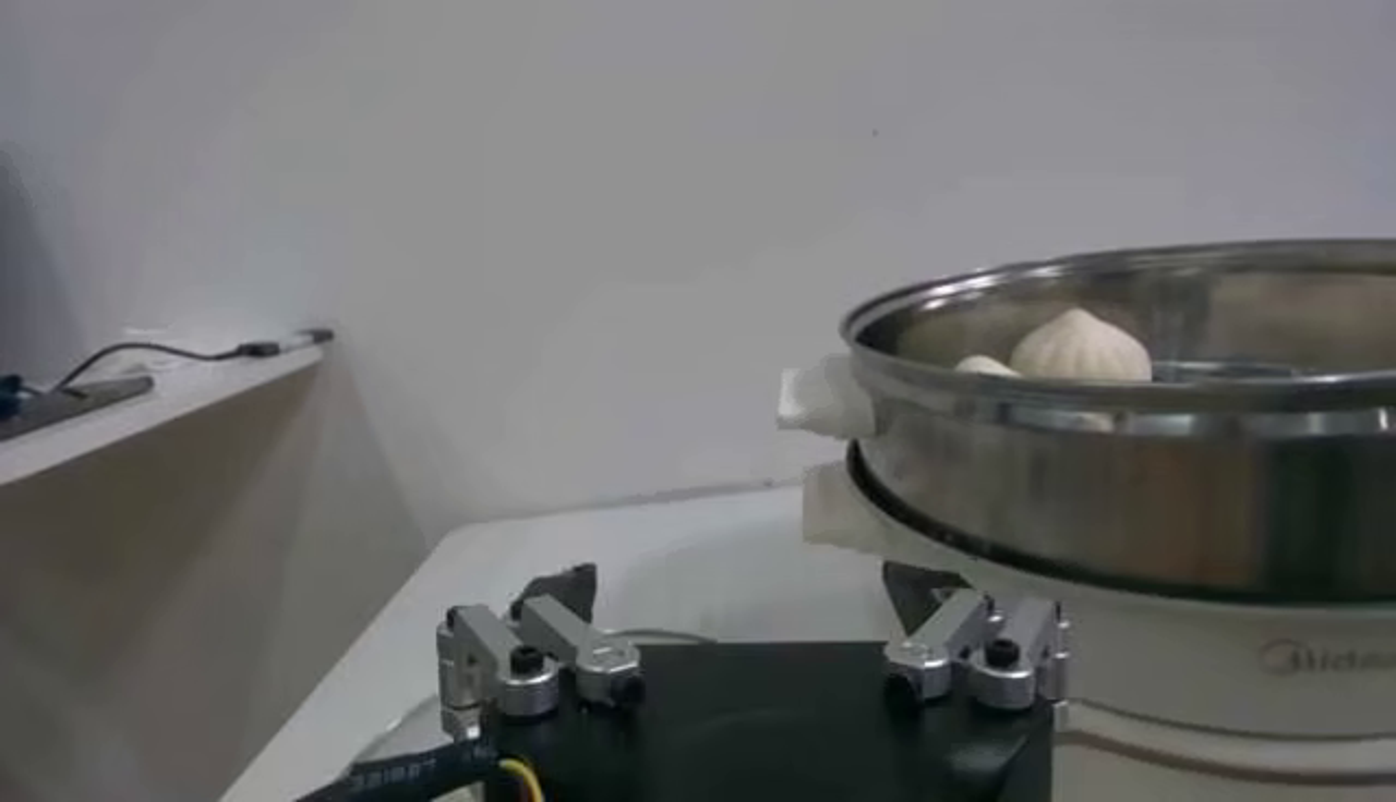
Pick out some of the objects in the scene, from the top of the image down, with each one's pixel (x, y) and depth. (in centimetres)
1. black electronic device: [27, 412], 49.0 cm
2. metal steamer pot: [1259, 460], 20.6 cm
3. white electric steamer base: [1172, 698], 24.5 cm

